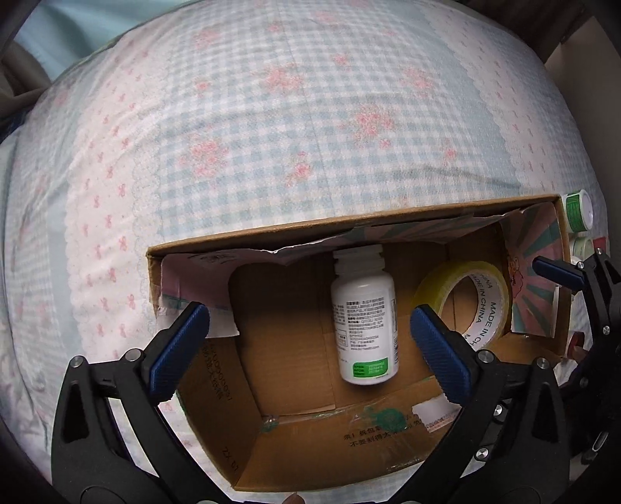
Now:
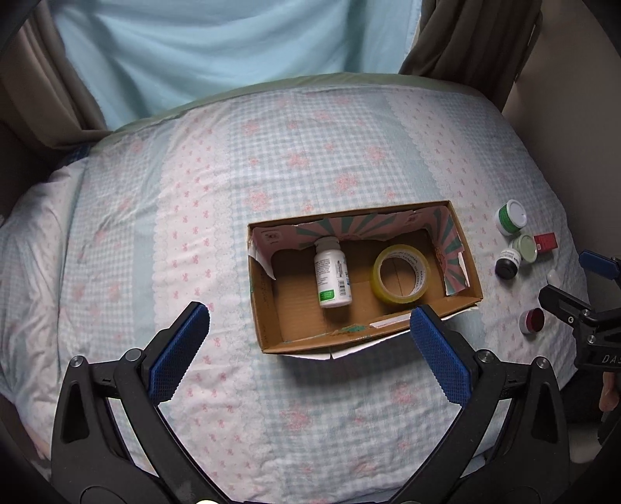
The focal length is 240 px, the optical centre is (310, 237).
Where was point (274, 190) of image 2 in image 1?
[234, 134]
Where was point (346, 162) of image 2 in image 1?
[371, 86]
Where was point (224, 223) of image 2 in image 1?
[148, 206]
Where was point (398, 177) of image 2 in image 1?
[457, 124]
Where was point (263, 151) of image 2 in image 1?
[221, 68]
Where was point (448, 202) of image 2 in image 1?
[557, 199]
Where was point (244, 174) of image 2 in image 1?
[184, 110]
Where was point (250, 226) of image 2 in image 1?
[155, 254]
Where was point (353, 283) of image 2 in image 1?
hidden
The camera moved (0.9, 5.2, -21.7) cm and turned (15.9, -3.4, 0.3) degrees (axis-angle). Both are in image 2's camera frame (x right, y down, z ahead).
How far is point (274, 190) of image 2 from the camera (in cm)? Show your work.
Match in image 1: (234, 134)
Lens distortion: too large to triangulate
Depth ≈ 45.1 cm
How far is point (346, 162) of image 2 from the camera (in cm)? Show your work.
Match in image 1: (371, 86)
Lens distortion: too large to triangulate
Depth ≈ 47.3 cm
